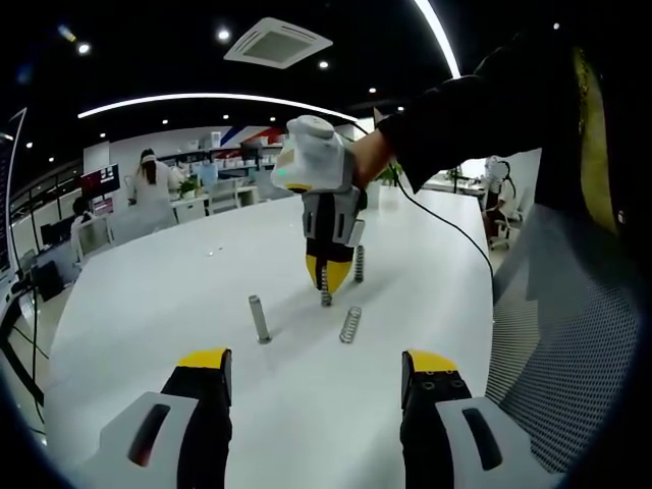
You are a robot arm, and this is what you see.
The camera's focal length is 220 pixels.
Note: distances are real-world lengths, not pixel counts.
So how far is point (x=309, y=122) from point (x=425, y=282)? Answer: 28.7 cm
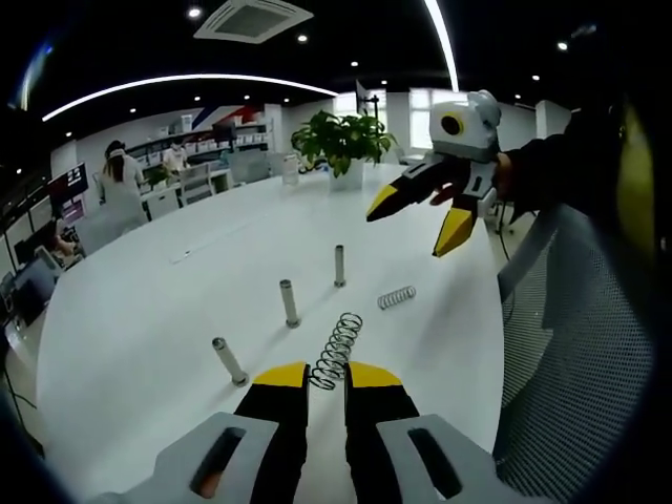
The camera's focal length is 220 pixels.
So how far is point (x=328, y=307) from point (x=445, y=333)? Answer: 14.4 cm
